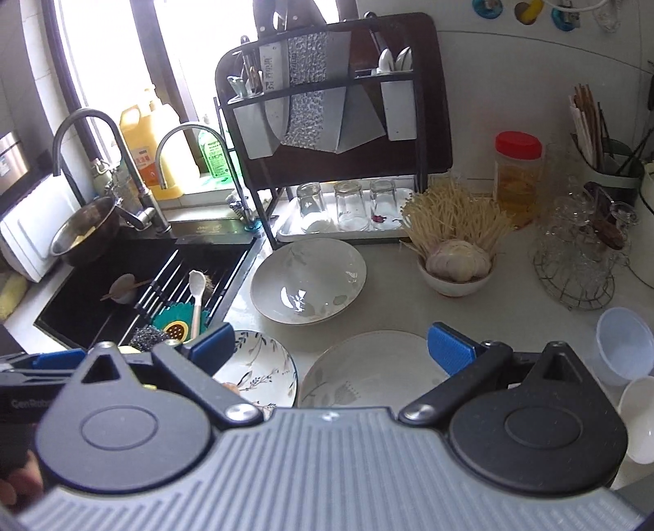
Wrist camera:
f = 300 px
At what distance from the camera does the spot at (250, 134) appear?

43.1 centimetres

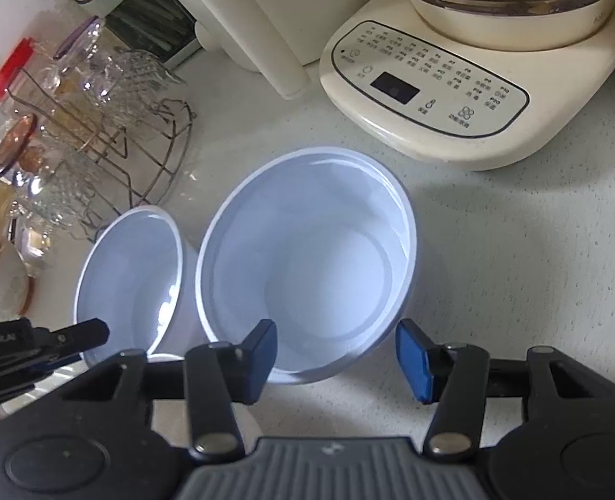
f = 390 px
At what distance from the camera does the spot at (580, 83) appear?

15.4 centimetres

